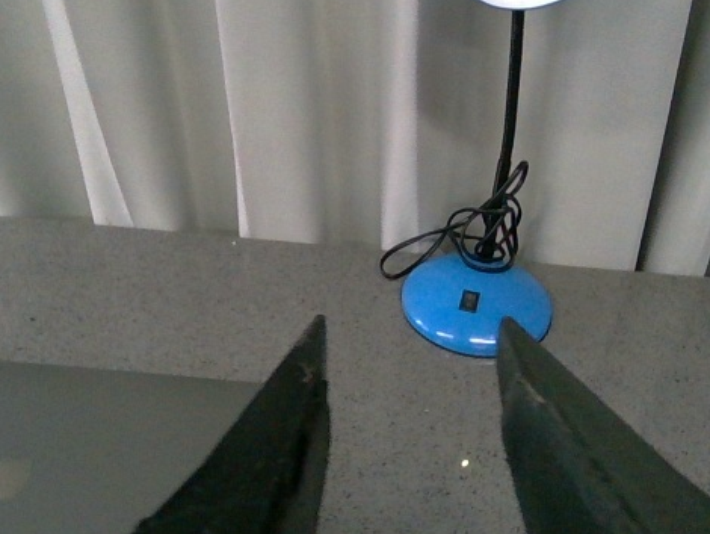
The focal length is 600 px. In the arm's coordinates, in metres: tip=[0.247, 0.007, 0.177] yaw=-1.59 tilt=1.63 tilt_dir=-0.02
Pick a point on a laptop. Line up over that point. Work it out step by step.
Laptop: at (50, 453)
Where the gripper would land: below the picture
Error right in the picture ≈ -0.225 m
Error up in the picture ≈ 0.215 m
Picture right, in the arm's axes = (cos(yaw), sin(yaw)) = (cos(-1.59), sin(-1.59)) = (-0.019, -1.000)
Picture up, in the arm's axes = (-sin(yaw), cos(yaw)) = (1.000, -0.019)
Move = error right × picture right + error up × picture up = -0.225 × (-0.019, -1.000) + 0.215 × (1.000, -0.019) = (0.219, 0.221) m
New position = tip + move = (0.247, 0.007) + (0.219, 0.221) = (0.466, 0.228) m
Length of the move = √(0.219² + 0.221²) = 0.311 m
Lined up before the move (within 0.02 m)? 0.311 ≥ 0.02, so no
